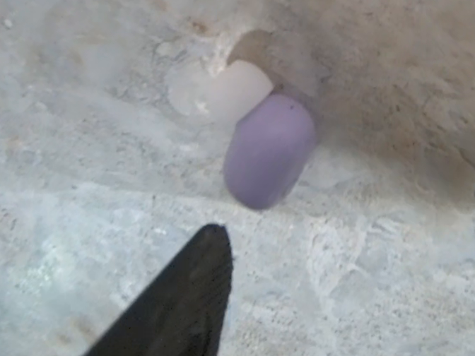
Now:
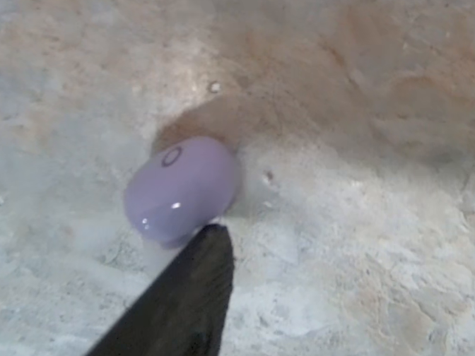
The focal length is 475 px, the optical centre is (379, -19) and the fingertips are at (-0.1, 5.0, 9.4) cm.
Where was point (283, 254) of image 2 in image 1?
[301, 85]
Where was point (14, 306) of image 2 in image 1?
[34, 148]
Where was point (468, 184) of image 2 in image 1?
out of view
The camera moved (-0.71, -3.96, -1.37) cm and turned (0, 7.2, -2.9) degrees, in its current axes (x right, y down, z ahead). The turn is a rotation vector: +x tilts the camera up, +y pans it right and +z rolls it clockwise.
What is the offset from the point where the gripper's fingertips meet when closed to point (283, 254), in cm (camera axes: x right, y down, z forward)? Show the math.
In image 1: (301, 85)
Lens distortion: small
Corrected for the turn = (301, 85) rotated by (0, -7.2, 2.9) degrees = (233, 82)
Shift in y = 82 - 254 = -172 px
Pixels from centre = 82 - (-19) = 101 px
Depth = (focal length * move down - pixels from centre * move ahead) / shift = (475 * (-3.96) - 101 * (-1.37)) / (-172) = (-1881 - (-138.37)) / (-172) = -1742.63 / (-172) = 10.1 cm
Right of the camera: about -2.0 cm
Down from the camera: about 5.4 cm
Offset = (right, down, depth) - fingertips = (-2.0, 5.4, 10.1) - (-0.1, 5.0, 9.4) = (-1.9, 0.4, 0.7) cm
If I closed now, would that point be between the fingertips? yes
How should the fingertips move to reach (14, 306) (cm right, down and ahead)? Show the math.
In image 1: (34, 148)
Lens distortion: small
Corrected for the turn = (34, 148) rotated by (0, -7.2, 2.9) degrees = (-76, 145)
Shift in y = 145 - 306 = -161 px
Pixels from centre = 145 - (-19) = 164 px
Depth = (focal length * move down - pixels from centre * move ahead) / shift = (475 * (-3.96) - 164 * (-1.37)) / (-161) = (-1881 - (-224.68)) / (-161) = -1656.32 / (-161) = 10.3 cm
Right of the camera: about -7.9 cm
Down from the camera: about 6.6 cm
Offset = (right, down, depth) - fingertips = (-7.9, 6.6, 10.3) - (-0.1, 5.0, 9.4) = (-7.8, 1.6, 0.9) cm
If I closed now, would that point be between the fingertips? no
